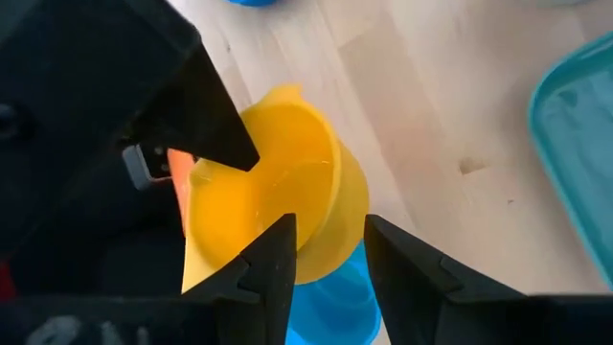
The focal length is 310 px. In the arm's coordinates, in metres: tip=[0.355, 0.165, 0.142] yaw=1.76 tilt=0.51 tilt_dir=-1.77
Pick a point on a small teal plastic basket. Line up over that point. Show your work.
Small teal plastic basket: pixel (575, 144)
Spot straight below the gripper: (405, 165)
Gap right in the image ~ 0.101 m
Gap up in the image ~ 0.021 m
Image right, in the arm's axes = (cos(yaw), sin(yaw)) = (cos(1.76), sin(1.76)) = (-0.188, 0.982)
Image up, in the arm's axes = (-sin(yaw), cos(yaw)) = (-0.982, -0.188)
Move = gap right * image right + gap up * image up = 0.101 * (-0.188, 0.982) + 0.021 * (-0.982, -0.188) = (-0.040, 0.095) m
Target = tip + move = (0.355, 0.165) + (-0.040, 0.095) = (0.315, 0.260) m
Length of the move = sqrt((-0.040)**2 + 0.095**2) = 0.103 m
Lined up before moving (within 0.02 m)? 0.103 >= 0.02, so no
